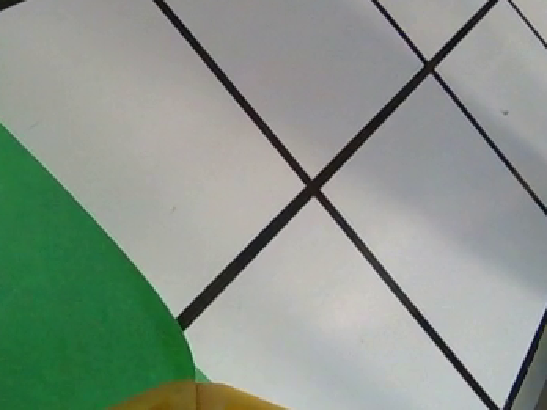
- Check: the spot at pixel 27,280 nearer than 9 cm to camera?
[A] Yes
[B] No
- B
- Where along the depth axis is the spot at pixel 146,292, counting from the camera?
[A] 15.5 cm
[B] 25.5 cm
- A
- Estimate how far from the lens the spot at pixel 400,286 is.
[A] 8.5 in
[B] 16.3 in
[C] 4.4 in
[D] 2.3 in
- A
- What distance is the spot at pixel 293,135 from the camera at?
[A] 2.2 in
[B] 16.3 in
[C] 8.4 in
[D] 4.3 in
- C
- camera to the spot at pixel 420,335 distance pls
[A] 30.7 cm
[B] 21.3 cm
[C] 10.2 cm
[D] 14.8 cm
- B
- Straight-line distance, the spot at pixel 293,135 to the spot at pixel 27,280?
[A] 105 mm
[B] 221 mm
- A
